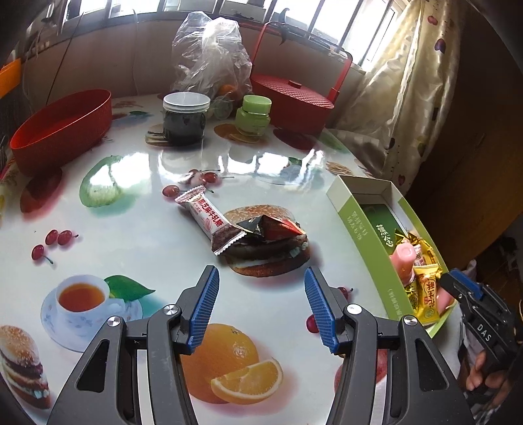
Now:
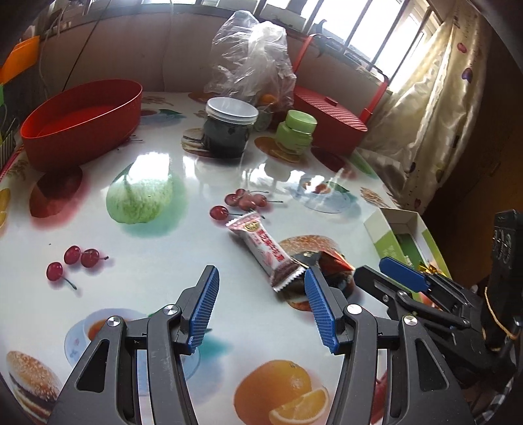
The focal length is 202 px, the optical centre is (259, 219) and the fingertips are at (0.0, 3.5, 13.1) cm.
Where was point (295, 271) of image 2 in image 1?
[236, 236]
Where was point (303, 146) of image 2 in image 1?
[261, 127]
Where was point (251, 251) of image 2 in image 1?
[195, 220]
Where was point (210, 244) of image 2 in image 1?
[161, 217]
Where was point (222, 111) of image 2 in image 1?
[176, 104]
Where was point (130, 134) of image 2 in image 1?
[102, 136]
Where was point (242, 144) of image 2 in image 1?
[200, 132]
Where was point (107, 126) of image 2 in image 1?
[81, 130]
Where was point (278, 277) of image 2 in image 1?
[218, 242]
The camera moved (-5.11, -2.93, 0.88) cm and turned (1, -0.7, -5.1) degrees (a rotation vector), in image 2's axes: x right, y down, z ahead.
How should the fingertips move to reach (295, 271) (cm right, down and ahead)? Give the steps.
Match in image 1: (236, 236)
Lens distortion: small
With the camera's turn undone = (236, 236) rotated by (-1, 0.7, 5.1) degrees = (237, 238)
Disparity in x = 237 - 295 = -58 px
Pixels from centre = 237 - 259 = -22 px
Depth = (focal length · move right - pixels from centre · move ahead) / disparity = (202 · (-5.11) - (-22) · 0.88) / (-58) = (-1032.22 - (-19.36)) / (-58) = -1012.86 / (-58) = 17.5 cm
Right of the camera ≈ 3.2 cm
Down from the camera ≈ 4.7 cm
From the fingertips = (right, down, depth) - fingertips = (3.2, 4.7, 17.5) - (0.0, 3.5, 13.1) = (3.2, 1.2, 4.4) cm
Between the fingers? no
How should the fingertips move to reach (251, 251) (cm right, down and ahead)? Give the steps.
Match in image 1: (195, 220)
Lens distortion: small
With the camera's turn undone = (195, 220) rotated by (-1, 0.7, 5.1) degrees = (198, 218)
Disparity in x = 198 - 251 = -53 px
Pixels from centre = 198 - 259 = -61 px
Depth = (focal length · move right - pixels from centre · move ahead) / disparity = (202 · (-5.11) - (-61) · 0.88) / (-53) = (-1032.22 - (-53.68)) / (-53) = -978.54 / (-53) = 18.5 cm
Right of the camera = (x - centre x) · depth / focal length = (251 - 259) · 18.5 / 202 = -0.7 cm
Down from the camera = (y - centre y) · depth / focal length = (251 - 219) · 18.5 / 202 = 2.9 cm
From the fingertips = (right, down, depth) - fingertips = (-0.7, 2.9, 18.5) - (0.0, 3.5, 13.1) = (-0.7, -0.6, 5.4) cm
Between the fingers? no
